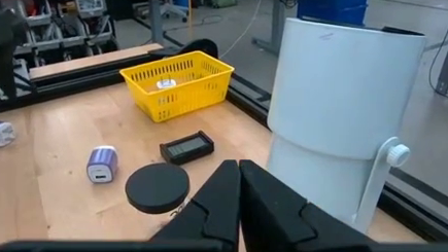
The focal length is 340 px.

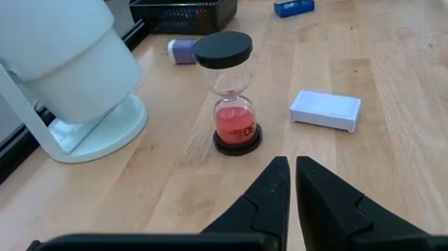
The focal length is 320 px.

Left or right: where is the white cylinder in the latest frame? left
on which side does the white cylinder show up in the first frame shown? right
